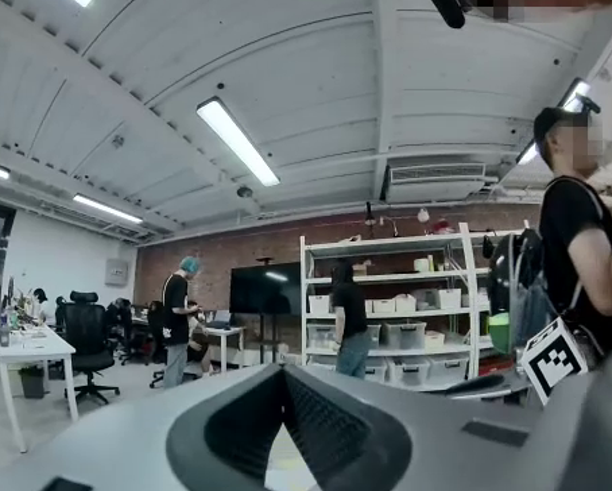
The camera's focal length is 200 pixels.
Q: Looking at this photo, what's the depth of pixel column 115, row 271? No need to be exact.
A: 317 cm
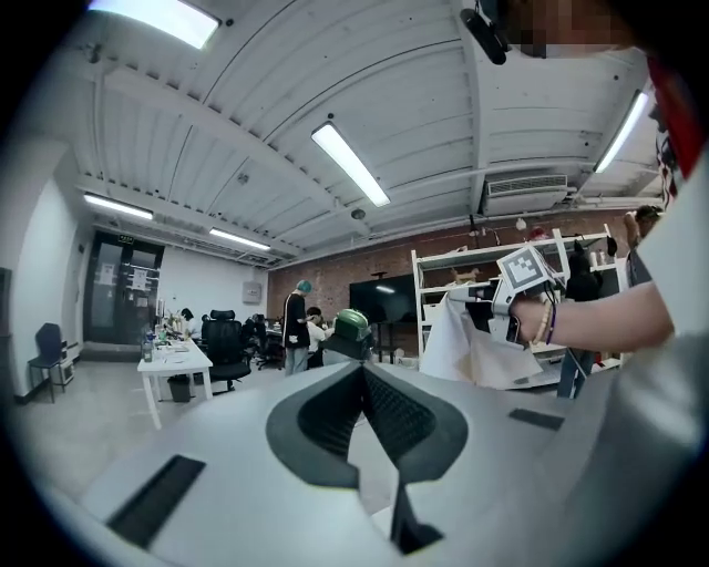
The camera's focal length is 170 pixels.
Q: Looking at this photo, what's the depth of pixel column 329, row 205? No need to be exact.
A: 223 cm
